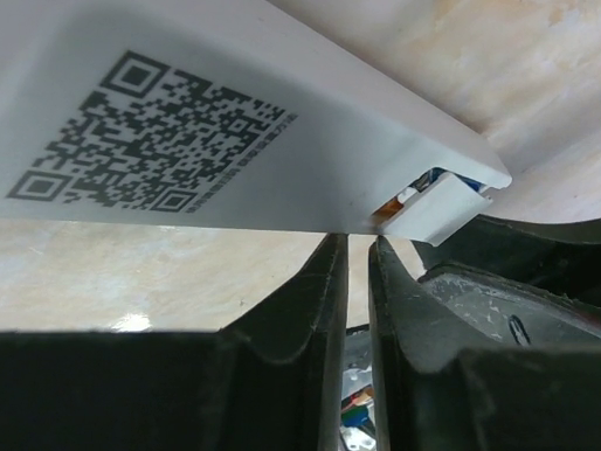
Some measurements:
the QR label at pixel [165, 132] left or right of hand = left
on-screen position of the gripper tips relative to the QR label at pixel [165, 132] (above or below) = below
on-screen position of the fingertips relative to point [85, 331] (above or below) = above
